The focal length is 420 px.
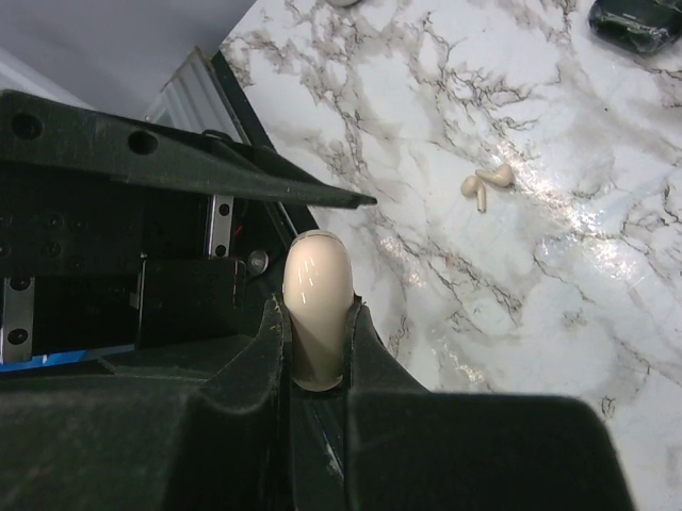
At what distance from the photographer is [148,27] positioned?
22.74 inches

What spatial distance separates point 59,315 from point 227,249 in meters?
0.074

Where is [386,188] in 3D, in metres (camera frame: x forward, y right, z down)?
(0.409, 0.041, -0.067)

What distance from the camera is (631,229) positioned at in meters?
0.294

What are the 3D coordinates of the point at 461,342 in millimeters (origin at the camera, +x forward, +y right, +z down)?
(343, 97, 69)

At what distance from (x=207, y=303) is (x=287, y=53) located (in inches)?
16.84

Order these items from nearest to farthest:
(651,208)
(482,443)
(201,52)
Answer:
1. (482,443)
2. (651,208)
3. (201,52)

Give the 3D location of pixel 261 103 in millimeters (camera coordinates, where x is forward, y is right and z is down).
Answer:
(531, -105, -196)

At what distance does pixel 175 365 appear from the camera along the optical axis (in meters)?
0.156

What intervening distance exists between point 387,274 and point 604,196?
18.5 cm

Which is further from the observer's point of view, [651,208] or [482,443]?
[651,208]

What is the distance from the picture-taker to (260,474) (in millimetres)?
55

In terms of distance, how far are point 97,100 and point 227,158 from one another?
0.619 metres

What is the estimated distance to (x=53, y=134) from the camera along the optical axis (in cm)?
13.1

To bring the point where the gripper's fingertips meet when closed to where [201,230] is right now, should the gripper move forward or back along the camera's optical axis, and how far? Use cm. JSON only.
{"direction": "forward", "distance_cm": 5.3}

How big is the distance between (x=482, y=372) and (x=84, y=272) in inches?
11.19

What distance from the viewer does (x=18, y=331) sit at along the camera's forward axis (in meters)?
0.152

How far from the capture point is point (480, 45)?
38.3 centimetres

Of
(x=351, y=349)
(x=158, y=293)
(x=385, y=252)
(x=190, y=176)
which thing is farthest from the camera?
(x=385, y=252)

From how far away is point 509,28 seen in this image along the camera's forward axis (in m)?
0.370

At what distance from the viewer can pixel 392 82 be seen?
16.85 inches

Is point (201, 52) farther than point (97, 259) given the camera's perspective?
Yes

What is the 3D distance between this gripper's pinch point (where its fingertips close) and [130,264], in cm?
8.4

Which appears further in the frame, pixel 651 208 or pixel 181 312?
pixel 651 208

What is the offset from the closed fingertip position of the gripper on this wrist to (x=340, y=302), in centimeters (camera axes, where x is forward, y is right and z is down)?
(-1.9, 0.5, -0.6)

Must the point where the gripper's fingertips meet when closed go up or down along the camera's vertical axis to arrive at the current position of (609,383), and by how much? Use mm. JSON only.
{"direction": "down", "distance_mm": 67}

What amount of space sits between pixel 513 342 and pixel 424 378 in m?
0.079
